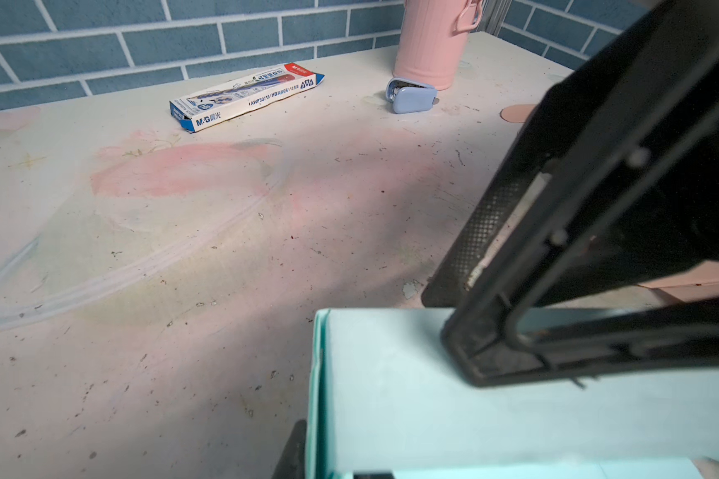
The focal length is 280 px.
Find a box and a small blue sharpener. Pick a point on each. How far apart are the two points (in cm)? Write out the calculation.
Box: pixel (220, 102), depth ≈ 32.2 cm
Small blue sharpener: pixel (413, 97), depth ≈ 35.1 cm
Offset in the image plane ≈ 23.3 cm
Depth offset = 35.1 - 32.2 = 2.9 cm
Straight-line distance = sqrt(offset in the image plane^2 + depth offset^2) = sqrt(23.3^2 + 2.9^2) = 23.5 cm
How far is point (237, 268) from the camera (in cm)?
21.1
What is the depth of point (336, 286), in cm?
20.6
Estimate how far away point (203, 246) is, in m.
0.222
